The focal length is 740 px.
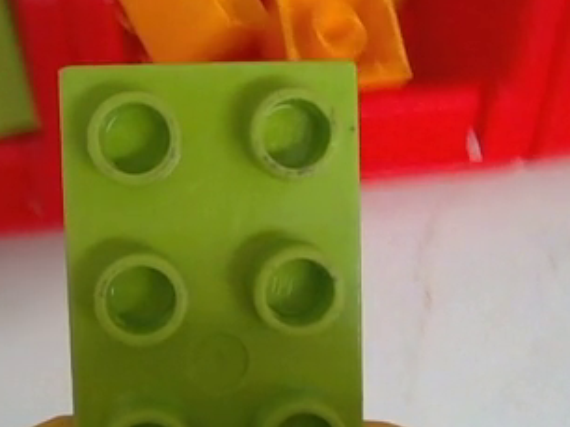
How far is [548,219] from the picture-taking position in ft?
0.817

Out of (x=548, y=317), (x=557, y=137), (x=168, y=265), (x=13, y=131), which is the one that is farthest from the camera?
(x=548, y=317)

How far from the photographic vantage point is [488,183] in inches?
9.78

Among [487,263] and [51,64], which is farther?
[487,263]

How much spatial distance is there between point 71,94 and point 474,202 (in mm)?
191

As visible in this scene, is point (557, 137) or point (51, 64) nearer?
point (51, 64)

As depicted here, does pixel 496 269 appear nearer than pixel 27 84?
No

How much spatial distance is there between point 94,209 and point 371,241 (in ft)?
0.551

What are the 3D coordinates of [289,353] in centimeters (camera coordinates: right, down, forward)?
(0.0, 1.5, 8.0)

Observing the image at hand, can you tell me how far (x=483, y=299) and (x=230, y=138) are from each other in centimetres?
17.8

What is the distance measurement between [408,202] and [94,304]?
0.579 ft

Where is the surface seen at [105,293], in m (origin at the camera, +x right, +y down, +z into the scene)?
(-0.019, 0.008, 0.074)

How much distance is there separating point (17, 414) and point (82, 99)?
0.160 m

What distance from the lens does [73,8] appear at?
15.7 cm

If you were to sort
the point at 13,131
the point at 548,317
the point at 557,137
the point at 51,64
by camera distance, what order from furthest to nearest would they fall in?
the point at 548,317, the point at 557,137, the point at 13,131, the point at 51,64

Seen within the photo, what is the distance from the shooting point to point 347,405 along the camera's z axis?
8.1cm

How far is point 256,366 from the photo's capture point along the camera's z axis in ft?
0.260

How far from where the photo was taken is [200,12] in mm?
211

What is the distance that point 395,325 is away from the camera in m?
0.232

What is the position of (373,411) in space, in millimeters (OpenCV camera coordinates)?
(26, 59, 224)

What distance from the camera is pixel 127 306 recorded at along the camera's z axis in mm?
77

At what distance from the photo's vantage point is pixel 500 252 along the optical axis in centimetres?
24.3
